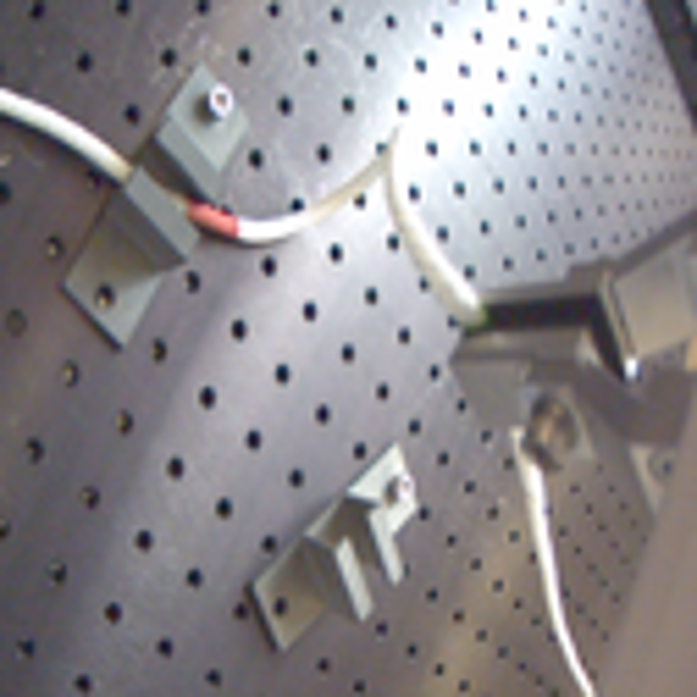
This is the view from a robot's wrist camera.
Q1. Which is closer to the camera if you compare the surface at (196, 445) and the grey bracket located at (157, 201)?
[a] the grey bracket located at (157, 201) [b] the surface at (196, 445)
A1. a

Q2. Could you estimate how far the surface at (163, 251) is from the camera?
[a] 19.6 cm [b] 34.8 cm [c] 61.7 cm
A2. a

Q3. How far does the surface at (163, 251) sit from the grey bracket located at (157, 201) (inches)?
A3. 0.6 in

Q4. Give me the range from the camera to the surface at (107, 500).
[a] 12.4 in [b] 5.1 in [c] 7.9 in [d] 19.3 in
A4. c

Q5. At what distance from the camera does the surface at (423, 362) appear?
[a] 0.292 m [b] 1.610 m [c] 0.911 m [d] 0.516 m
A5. a

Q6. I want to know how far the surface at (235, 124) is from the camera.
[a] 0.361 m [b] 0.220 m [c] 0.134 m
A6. b

